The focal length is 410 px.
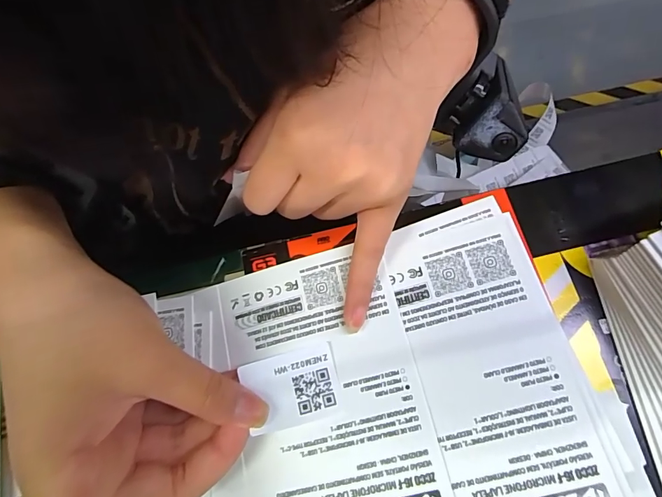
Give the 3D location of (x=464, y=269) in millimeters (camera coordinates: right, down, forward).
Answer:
(58, 9, 179)

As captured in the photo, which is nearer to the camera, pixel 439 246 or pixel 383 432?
pixel 383 432

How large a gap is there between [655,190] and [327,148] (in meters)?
0.19

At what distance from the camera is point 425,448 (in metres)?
0.16

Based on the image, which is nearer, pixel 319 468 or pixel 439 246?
pixel 319 468

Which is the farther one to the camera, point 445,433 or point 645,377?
point 645,377

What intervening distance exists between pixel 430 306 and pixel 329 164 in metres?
0.08

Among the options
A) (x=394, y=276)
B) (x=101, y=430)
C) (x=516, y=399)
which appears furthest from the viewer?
(x=394, y=276)

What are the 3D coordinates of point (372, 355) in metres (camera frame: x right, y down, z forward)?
(0.018, 0.046, 0.174)

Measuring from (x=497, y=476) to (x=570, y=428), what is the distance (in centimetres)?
3.2

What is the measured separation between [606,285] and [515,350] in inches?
2.75

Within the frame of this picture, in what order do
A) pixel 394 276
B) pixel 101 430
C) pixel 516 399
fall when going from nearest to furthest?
pixel 101 430 < pixel 516 399 < pixel 394 276

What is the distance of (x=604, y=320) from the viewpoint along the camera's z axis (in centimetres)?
20.0

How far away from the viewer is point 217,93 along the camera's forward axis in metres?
0.29

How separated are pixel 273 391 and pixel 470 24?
179 mm

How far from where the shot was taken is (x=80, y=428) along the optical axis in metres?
0.12

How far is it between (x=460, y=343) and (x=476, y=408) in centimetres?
2.5

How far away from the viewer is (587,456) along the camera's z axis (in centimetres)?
14.9

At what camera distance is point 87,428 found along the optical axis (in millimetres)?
126

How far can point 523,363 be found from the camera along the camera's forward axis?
16.3 cm

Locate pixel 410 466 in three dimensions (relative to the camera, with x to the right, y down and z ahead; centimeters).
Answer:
(3.1, 8.4, 15.8)

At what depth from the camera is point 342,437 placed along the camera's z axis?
166 mm

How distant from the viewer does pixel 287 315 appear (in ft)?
0.61
